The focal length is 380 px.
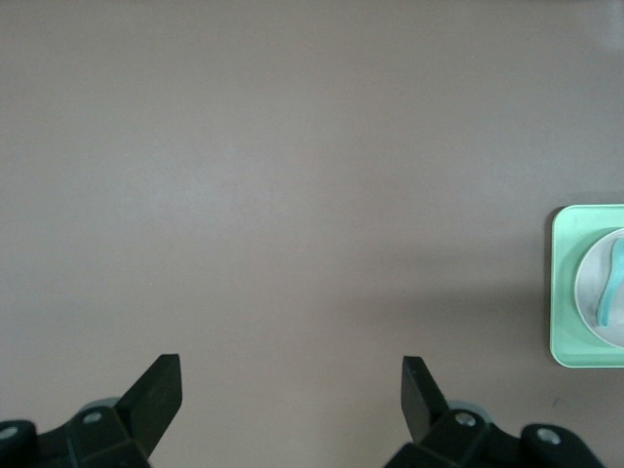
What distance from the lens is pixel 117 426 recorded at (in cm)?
10.2

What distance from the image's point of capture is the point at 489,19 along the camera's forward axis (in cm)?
59.7

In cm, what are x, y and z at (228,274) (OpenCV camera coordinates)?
(-14.2, 6.0, 62.2)

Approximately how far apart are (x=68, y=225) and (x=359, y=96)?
0.524m

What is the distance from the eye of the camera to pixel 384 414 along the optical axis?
2.056 ft

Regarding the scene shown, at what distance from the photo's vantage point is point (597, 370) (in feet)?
2.028

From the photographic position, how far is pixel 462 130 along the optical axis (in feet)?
1.988

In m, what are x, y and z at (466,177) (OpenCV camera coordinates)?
(0.245, -0.097, 0.609)

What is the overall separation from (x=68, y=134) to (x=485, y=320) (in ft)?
2.461

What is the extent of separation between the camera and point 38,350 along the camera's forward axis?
24.94 inches

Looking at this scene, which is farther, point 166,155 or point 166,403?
point 166,155

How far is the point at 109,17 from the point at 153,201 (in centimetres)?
30.5

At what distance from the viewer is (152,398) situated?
4.95 inches

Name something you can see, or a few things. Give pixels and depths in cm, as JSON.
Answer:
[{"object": "tray", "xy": [566, 283], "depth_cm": 61.0}]

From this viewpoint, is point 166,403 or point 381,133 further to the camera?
point 381,133

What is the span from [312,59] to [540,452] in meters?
0.619

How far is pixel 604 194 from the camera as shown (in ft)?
1.988

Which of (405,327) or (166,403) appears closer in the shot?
(166,403)
